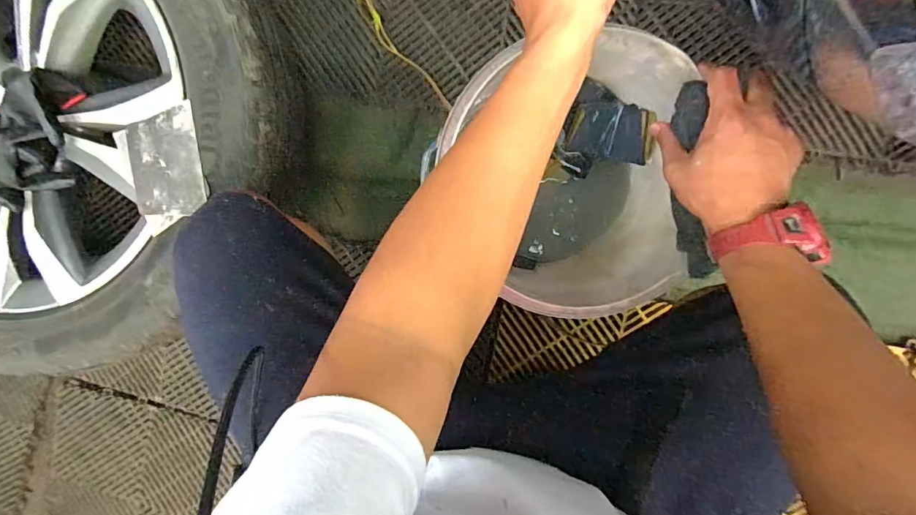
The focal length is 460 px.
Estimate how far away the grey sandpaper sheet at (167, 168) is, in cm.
59.5
